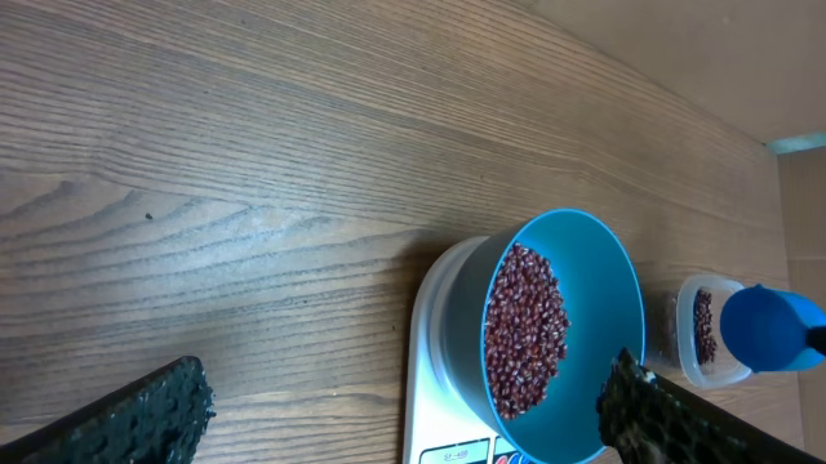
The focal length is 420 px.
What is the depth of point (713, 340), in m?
0.44
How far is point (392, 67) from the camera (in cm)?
34.2
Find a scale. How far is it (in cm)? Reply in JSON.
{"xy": [448, 437], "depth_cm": 31.1}
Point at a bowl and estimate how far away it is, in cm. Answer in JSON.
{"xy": [551, 433], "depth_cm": 29.8}
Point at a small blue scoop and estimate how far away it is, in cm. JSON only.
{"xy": [772, 321], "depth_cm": 40.7}
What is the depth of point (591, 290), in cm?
34.3
